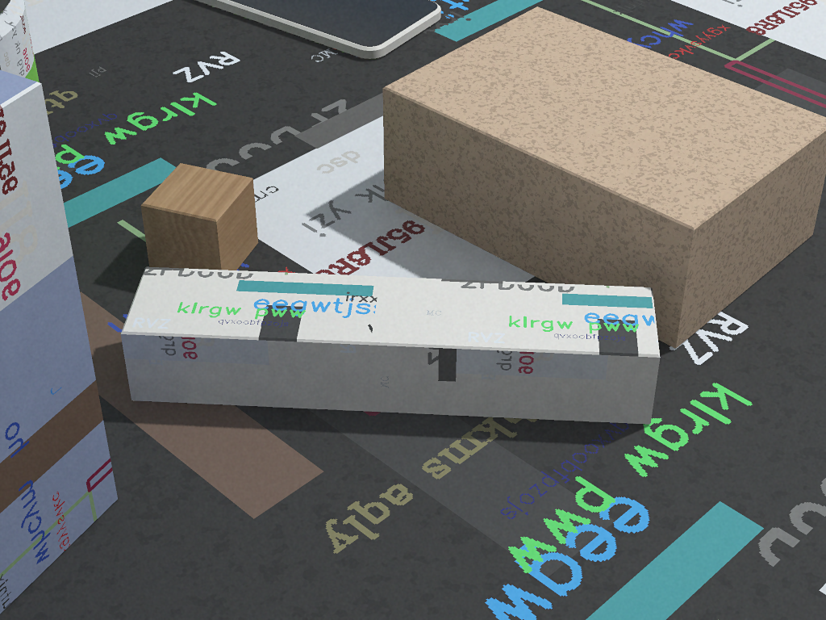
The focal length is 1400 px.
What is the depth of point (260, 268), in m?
0.638
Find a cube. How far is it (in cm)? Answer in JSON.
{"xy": [200, 219], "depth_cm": 60.7}
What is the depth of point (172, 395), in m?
0.563
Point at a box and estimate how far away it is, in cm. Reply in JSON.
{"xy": [605, 165], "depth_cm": 59.1}
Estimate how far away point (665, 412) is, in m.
0.562
